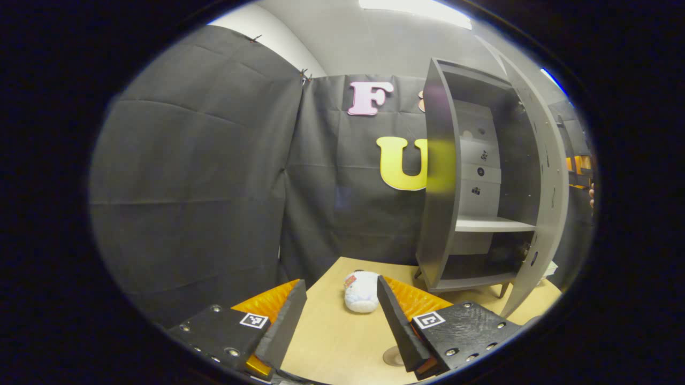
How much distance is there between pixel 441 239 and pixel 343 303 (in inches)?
16.26

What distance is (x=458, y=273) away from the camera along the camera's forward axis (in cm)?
43.7

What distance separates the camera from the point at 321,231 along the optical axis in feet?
3.23

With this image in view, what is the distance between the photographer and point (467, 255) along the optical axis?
58.4 centimetres

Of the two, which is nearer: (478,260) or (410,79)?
(478,260)

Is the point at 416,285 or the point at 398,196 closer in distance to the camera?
the point at 416,285

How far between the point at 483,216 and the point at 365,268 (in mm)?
650

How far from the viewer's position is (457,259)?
554mm

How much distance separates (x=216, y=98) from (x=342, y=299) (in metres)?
1.08

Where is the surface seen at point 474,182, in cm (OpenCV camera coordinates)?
(59.4, -6.8, 59.4)

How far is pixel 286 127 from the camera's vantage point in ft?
3.13

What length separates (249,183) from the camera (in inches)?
29.65

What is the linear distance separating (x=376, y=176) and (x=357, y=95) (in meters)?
0.67

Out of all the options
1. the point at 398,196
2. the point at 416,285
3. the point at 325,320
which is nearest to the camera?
the point at 325,320

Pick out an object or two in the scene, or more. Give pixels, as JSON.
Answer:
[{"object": "bench", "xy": [342, 342]}]

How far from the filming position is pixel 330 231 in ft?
3.17

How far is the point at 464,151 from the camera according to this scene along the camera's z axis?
60.4 cm

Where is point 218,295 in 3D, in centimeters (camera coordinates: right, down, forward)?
(-59.4, 54.7, 52.1)
